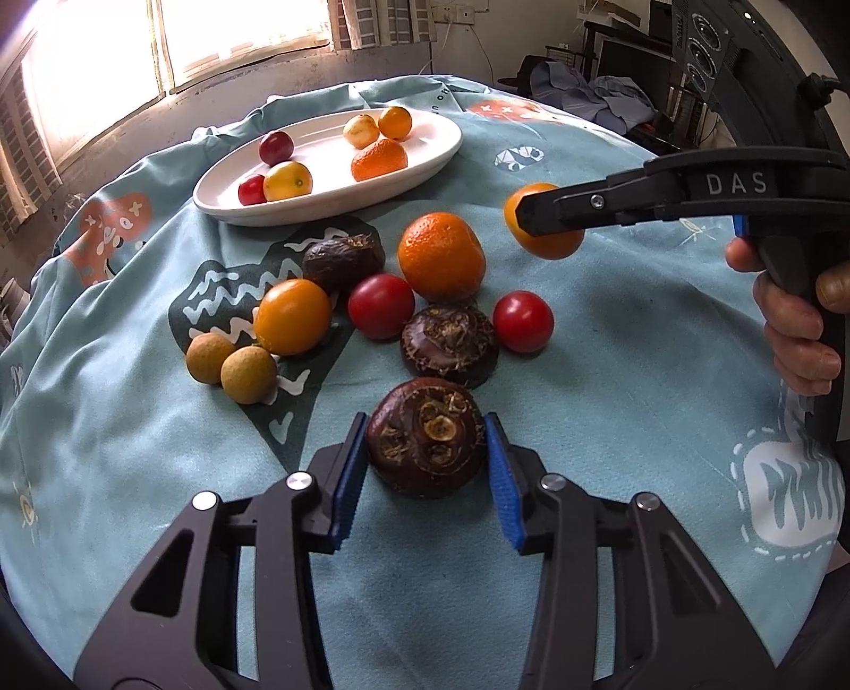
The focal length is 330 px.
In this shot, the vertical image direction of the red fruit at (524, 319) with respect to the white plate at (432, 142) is down.
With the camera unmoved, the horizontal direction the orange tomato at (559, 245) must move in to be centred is left.
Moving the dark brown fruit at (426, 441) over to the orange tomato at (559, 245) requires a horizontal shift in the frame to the right.
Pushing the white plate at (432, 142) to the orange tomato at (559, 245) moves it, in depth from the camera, closer
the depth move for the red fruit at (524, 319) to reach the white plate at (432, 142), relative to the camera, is farther
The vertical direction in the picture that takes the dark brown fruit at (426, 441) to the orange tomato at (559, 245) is up.
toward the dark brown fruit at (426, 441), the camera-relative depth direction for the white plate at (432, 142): closer
